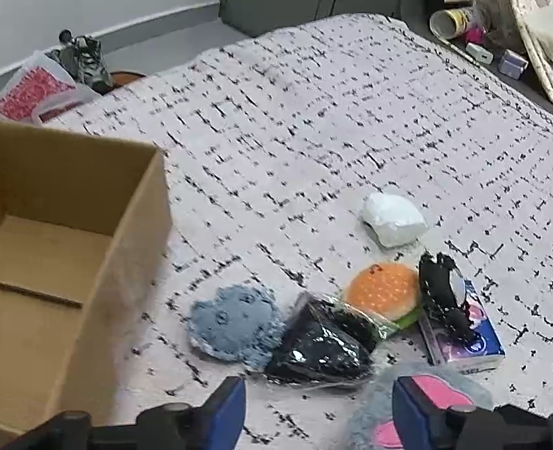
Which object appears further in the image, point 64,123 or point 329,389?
point 64,123

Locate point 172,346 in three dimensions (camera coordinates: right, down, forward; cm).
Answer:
(-7.2, 8.1, 30.7)

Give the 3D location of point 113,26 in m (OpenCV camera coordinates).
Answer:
(-0.555, -0.672, 1.415)

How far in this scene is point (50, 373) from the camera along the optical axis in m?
0.271

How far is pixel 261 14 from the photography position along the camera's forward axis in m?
1.604

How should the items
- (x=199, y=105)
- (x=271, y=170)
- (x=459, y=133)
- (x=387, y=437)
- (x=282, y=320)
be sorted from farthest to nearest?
(x=459, y=133) > (x=199, y=105) > (x=271, y=170) > (x=282, y=320) > (x=387, y=437)

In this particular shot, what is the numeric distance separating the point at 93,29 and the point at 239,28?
1.885 feet

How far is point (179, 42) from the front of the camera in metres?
1.563

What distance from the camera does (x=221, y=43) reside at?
5.267 ft

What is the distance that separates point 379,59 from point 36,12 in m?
1.087

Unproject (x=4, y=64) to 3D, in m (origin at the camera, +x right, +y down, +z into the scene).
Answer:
(-0.824, -0.497, 1.189)

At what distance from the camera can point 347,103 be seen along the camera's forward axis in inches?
21.18

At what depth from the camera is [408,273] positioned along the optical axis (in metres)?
0.317

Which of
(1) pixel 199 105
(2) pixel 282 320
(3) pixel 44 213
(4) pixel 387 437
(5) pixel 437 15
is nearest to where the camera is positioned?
(4) pixel 387 437

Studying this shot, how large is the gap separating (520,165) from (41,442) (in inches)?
22.31

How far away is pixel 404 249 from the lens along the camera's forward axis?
38.4cm

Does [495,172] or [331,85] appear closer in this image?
[495,172]

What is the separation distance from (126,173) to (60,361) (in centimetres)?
13.4

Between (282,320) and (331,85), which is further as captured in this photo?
(331,85)

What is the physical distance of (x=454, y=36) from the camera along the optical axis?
84.7 centimetres

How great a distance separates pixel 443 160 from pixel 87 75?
42.37 inches

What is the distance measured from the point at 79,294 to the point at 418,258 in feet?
0.882

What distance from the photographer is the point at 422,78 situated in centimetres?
61.3
